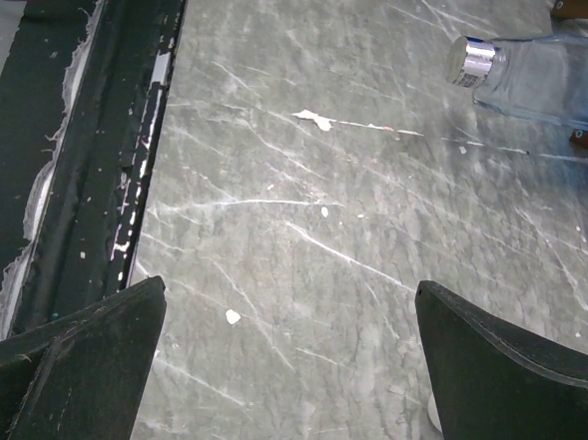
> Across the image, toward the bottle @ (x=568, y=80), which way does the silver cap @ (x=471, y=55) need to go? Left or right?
right
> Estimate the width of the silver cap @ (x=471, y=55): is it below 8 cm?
yes
